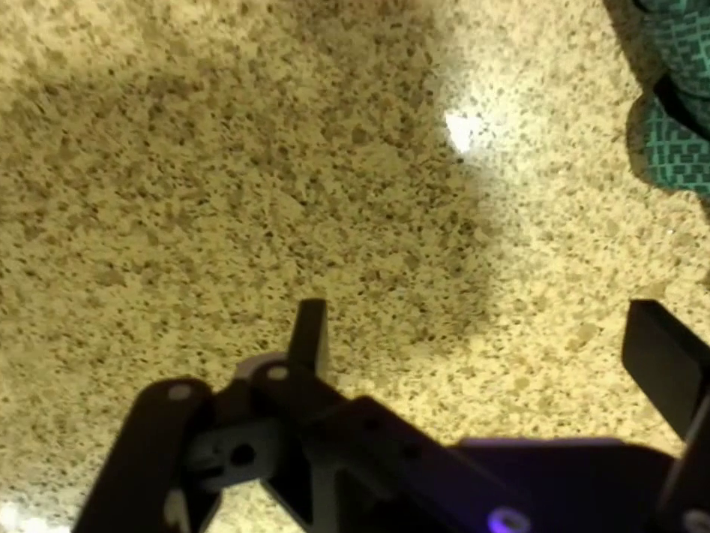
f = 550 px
Depth of the surface at <121, 164> from the viewer? A rough figure will do.
25 centimeters

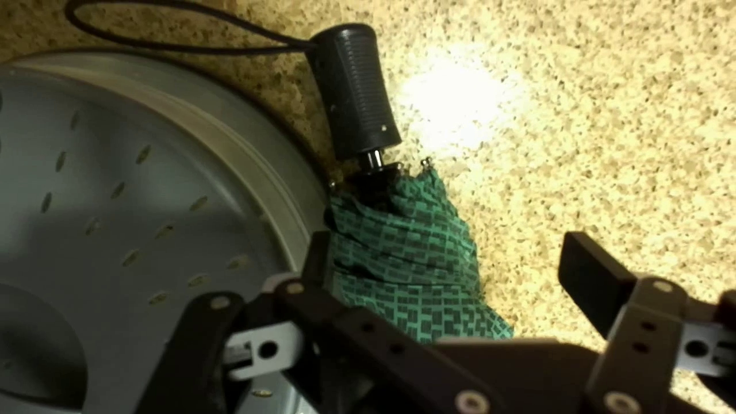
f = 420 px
Depth of the speckled counter at <604, 144> from the viewer? A rough figure will do.
24 centimeters

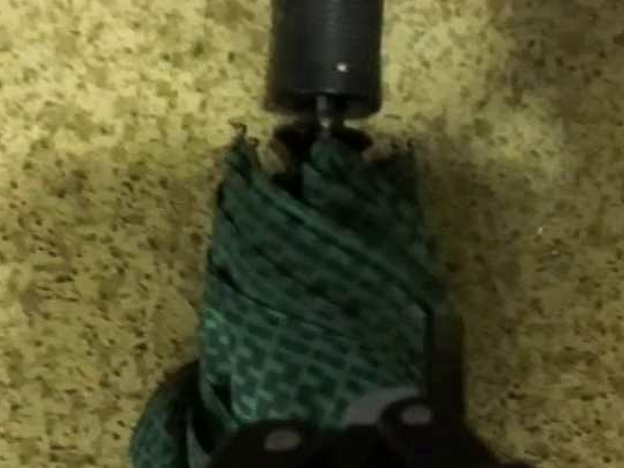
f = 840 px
Depth of the umbrella at <320, 270> from the viewer? A rough figure will do.
22 centimeters

